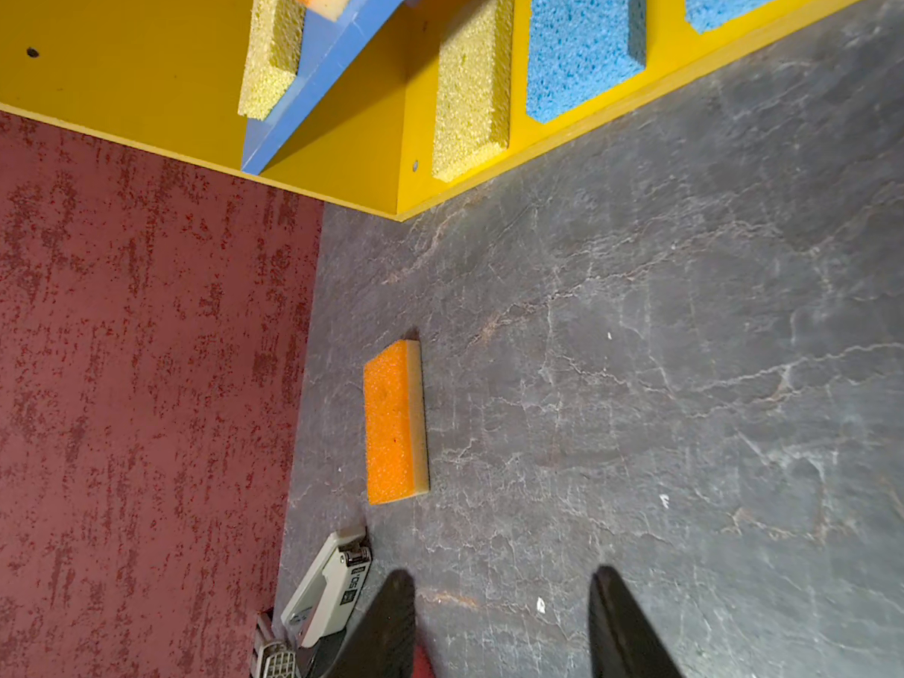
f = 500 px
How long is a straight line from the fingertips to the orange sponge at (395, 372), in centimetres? Approximately 33.2 centimeters.
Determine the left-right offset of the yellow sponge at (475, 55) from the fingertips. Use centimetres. Maybe 1.5 centimeters to the left.
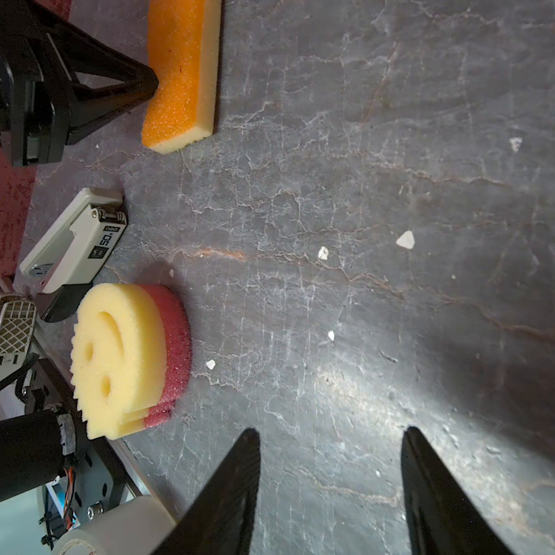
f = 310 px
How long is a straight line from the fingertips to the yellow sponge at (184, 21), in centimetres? Approximately 28.1 centimeters.
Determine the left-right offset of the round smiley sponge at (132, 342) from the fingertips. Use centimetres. Maybe 13.0 centimeters to the left.
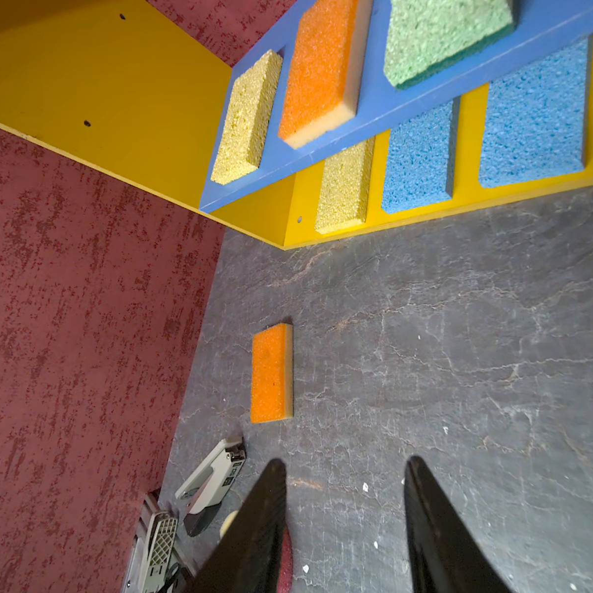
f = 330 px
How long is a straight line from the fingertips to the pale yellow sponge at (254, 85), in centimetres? Approximately 36.5 centimeters.
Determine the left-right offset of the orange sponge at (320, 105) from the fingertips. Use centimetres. Maybe 1.5 centimeters to the left.
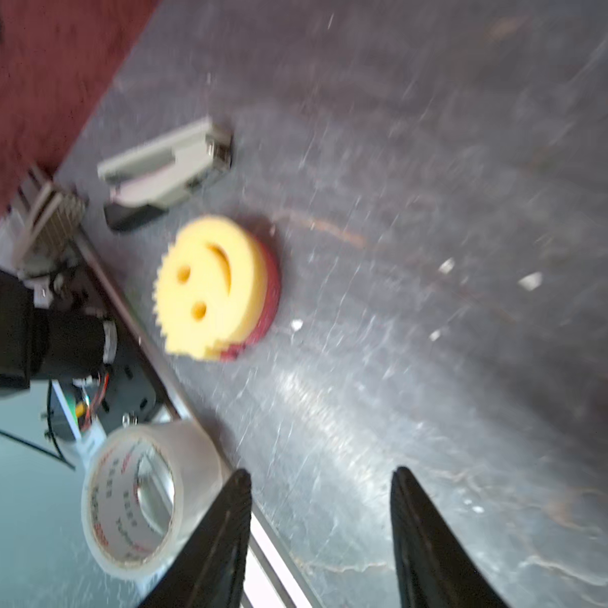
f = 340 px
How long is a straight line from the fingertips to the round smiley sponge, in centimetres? Approximately 18.5 centimeters.
